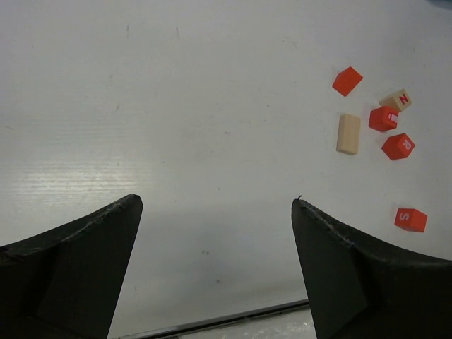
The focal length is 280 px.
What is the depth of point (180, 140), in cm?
35.9
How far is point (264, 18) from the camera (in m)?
0.417
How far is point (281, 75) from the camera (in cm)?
41.5
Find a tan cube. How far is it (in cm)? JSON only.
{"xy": [396, 100], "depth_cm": 44.2}
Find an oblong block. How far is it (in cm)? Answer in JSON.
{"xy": [349, 134], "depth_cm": 42.7}
